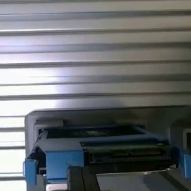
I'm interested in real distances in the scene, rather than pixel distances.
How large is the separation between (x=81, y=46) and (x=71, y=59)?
0.020 m

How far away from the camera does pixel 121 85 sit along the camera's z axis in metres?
0.358

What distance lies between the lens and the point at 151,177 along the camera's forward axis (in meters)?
0.326

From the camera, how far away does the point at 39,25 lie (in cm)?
34.3

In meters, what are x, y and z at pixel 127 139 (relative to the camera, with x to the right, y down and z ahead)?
(0.025, 0.036, 0.236)

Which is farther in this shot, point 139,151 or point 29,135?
point 29,135

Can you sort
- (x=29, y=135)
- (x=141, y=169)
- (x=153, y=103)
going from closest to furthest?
(x=141, y=169) → (x=29, y=135) → (x=153, y=103)

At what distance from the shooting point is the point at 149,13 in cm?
35.9

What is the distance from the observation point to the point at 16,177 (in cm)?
34.7

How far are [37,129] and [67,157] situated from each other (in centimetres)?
12.0

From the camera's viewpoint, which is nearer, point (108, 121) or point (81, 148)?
point (81, 148)

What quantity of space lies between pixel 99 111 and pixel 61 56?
0.271 ft

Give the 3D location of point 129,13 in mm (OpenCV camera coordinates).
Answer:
(41, -102, 355)

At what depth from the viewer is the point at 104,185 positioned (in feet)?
1.152

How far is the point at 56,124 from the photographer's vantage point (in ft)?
1.018

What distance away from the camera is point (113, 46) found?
0.355 m

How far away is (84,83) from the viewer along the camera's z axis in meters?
0.352

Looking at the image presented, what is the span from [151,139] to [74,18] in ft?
0.609

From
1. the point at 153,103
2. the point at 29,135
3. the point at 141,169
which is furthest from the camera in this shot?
the point at 153,103

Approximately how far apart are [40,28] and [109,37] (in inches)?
3.42

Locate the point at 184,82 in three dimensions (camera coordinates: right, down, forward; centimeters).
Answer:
(11.0, -1.6, 36.8)

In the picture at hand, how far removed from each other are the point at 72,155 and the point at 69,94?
0.164m

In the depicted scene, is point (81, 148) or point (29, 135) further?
point (29, 135)
